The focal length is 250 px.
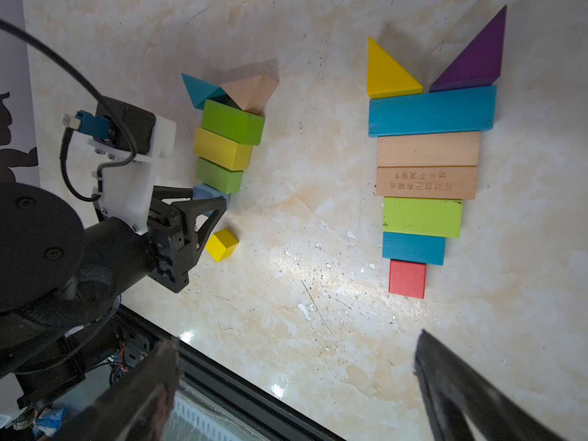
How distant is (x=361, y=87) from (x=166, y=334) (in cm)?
44.8

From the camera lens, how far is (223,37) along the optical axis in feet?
0.915

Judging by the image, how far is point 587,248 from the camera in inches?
7.12

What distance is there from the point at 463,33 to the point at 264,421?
464mm

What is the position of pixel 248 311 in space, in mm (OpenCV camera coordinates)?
(-60, 112, 333)

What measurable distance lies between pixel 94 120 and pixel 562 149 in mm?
348

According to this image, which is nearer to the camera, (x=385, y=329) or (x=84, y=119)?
(x=84, y=119)

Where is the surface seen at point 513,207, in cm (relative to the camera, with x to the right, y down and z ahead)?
(17.7, -1.0, 19.5)

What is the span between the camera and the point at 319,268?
10.93 inches

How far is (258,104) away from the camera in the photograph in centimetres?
26.3

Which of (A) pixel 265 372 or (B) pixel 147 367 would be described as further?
(A) pixel 265 372

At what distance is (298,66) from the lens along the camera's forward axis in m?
0.249

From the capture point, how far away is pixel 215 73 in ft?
0.956

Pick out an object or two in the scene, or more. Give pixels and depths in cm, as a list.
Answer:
- engraved tan bar (425, 182): 20.5 cm
- marbled beige tabletop (296, 236): 28.3 cm
- purple wedge (476, 57): 16.6 cm
- loose yellow cube (221, 245): 30.2 cm
- long teal bar (431, 110): 19.4 cm
- tan wedge (250, 92): 24.8 cm

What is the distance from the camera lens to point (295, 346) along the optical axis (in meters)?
0.310

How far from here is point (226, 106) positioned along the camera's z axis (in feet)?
0.852

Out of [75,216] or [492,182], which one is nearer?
[75,216]

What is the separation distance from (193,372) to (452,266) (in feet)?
1.309
